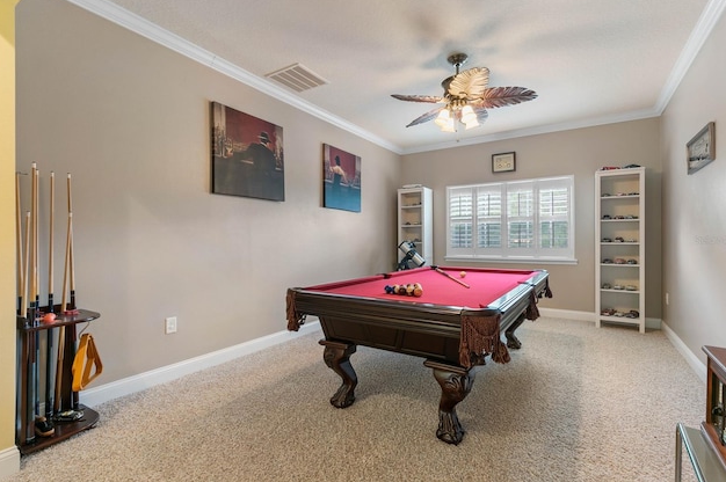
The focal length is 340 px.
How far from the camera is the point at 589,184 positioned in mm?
4311

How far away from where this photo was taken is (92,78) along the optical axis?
2.17m

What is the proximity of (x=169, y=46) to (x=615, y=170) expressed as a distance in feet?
15.2

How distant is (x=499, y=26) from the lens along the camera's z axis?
2.38 metres

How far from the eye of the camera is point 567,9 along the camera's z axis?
7.28 feet

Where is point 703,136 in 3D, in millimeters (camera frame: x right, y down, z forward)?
(2469, -762, 2450)

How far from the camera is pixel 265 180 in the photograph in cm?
329

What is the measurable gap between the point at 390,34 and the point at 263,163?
160 centimetres

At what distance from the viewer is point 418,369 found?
274 cm

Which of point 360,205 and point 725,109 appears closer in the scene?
point 725,109

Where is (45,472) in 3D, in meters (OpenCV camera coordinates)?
(-1.44, 1.05, 1.55)

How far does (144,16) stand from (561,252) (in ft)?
16.3

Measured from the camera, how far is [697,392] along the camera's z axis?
7.53ft

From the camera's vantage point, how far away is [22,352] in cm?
169

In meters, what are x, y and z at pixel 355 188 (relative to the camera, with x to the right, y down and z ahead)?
(-0.10, -0.72, 4.61)

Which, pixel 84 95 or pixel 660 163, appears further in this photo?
pixel 660 163

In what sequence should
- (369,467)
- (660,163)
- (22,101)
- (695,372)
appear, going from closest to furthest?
(369,467), (22,101), (695,372), (660,163)

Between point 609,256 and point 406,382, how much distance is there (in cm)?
330

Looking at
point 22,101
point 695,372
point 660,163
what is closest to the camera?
point 22,101

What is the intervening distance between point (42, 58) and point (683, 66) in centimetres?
467

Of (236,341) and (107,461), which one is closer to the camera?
(107,461)

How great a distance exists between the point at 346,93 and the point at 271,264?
1.93 meters

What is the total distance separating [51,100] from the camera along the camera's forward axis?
200 cm
